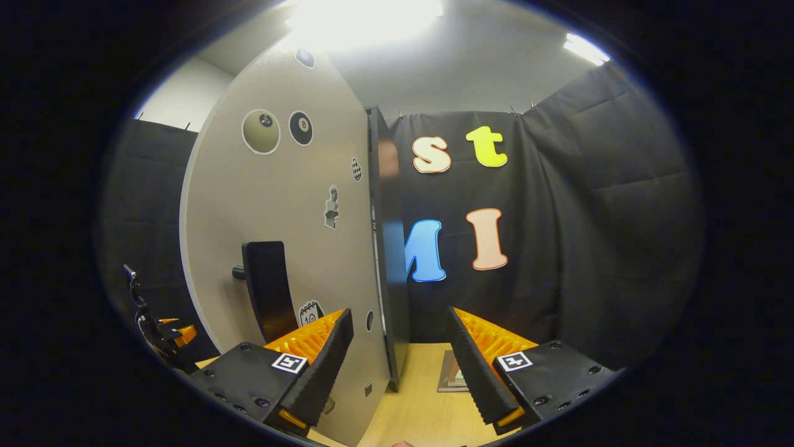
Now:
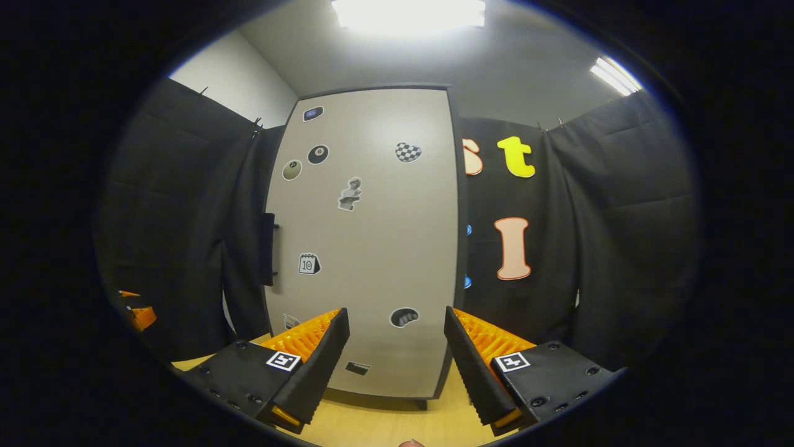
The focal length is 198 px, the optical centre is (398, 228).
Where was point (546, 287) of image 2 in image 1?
[526, 277]
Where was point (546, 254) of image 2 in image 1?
[524, 243]
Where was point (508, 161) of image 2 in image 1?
[478, 152]
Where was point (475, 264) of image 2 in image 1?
[448, 257]
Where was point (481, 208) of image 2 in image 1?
[451, 203]
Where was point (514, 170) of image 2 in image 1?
[484, 161]
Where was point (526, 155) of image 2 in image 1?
[497, 144]
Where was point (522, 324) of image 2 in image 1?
[505, 317]
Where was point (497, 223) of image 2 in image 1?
[469, 216]
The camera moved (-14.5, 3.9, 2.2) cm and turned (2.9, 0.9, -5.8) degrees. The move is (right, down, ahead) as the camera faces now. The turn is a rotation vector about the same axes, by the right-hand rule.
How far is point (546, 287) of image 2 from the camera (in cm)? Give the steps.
Match in image 1: (526, 277)
Lens distortion: too large to triangulate
Estimated depth: about 66.0 cm
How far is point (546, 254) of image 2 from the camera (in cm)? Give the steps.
Match in image 1: (524, 243)
Lens distortion: too large to triangulate
Estimated depth: about 69.5 cm
